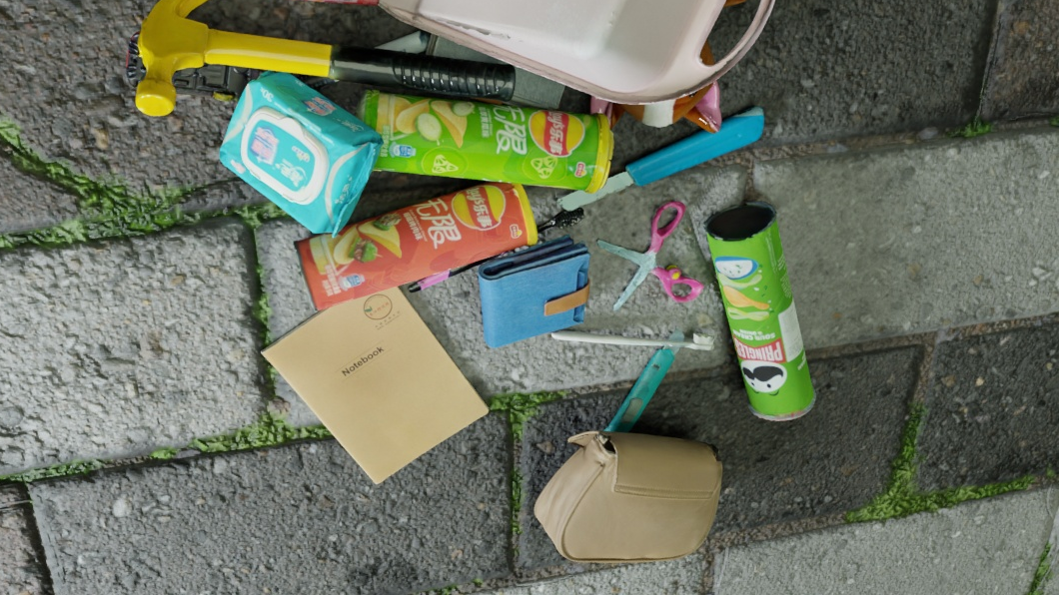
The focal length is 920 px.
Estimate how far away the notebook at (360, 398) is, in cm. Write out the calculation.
Edges: (321, 310), (426, 452)
Physical size across the view ≈ 18.0 cm
Apparent size = √((426 - 321)² + (452 - 310)²) = 177 px
Depth = focal length × physical size / apparent size = 920 × 18.0 / 177 = 93.6 cm
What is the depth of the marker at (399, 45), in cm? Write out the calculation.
Edges: (305, 81), (430, 37)
Physical size across the view ≈ 11.5 cm
Apparent size = √((430 - 305)² + (81 - 37)²) = 133 px
Depth = focal length × physical size / apparent size = 920 × 11.5 / 133 = 79.5 cm
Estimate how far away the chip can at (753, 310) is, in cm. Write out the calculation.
Edges: (736, 205), (783, 421)
Physical size across the view ≈ 23.0 cm
Apparent size = √((783 - 736)² + (421 - 205)²) = 221 px
Depth = focal length × physical size / apparent size = 920 × 23.0 / 221 = 95.7 cm
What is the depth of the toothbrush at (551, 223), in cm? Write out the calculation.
Edges: (407, 287), (583, 210)
Physical size across the view ≈ 18.8 cm
Apparent size = √((583 - 407)² + (287 - 210)²) = 192 px
Depth = focal length × physical size / apparent size = 920 × 18.8 / 192 = 90.1 cm
